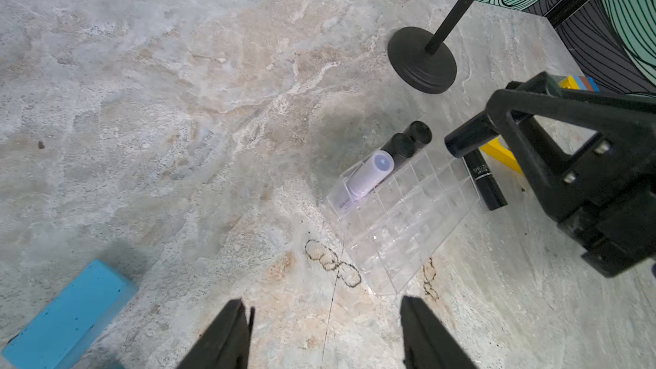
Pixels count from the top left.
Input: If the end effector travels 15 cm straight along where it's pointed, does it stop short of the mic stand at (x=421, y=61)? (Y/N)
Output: Y
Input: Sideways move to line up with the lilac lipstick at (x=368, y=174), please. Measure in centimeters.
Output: Right: 3.0 cm
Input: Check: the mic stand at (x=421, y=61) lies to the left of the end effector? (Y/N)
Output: N
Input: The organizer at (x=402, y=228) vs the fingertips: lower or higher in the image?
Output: Higher
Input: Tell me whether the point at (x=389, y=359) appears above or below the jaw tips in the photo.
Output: Below
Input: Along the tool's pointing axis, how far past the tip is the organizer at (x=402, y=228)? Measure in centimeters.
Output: 16.8 cm
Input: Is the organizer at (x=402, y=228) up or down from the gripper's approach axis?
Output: Down
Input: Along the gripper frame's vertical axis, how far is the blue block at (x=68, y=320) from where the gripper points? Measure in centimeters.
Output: Down: 7.1 cm
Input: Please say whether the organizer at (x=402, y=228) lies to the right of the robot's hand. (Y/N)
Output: Y
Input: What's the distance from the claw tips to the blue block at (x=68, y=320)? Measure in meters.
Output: 0.175 m
